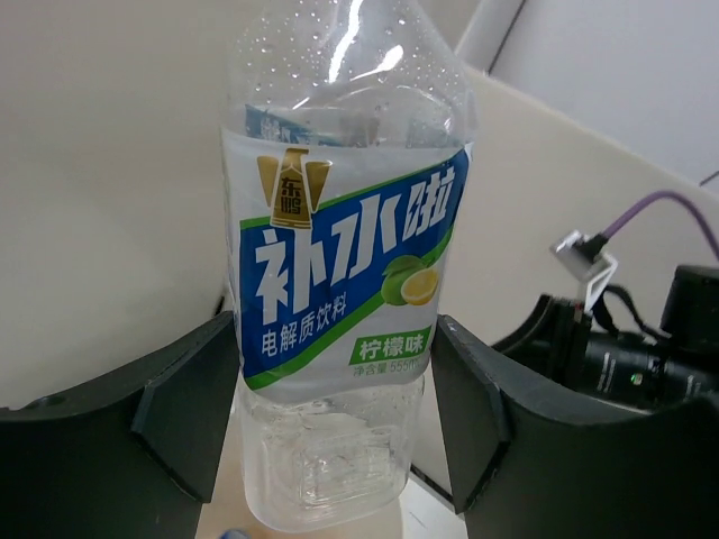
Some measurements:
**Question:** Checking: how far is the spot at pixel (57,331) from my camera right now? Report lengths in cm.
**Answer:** 52.8 cm

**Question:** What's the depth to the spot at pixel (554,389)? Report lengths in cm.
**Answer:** 8.4 cm

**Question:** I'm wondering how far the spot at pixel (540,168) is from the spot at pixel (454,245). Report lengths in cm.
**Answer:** 15.2 cm

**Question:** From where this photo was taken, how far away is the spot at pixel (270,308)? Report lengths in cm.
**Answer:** 10.6 cm

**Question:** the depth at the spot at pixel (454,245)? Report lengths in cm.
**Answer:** 62.8 cm

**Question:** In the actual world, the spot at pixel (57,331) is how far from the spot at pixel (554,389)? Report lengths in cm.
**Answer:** 59.5 cm

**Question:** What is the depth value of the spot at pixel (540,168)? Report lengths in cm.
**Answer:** 54.0 cm

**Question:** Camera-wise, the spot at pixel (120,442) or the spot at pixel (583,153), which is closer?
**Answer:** the spot at pixel (120,442)

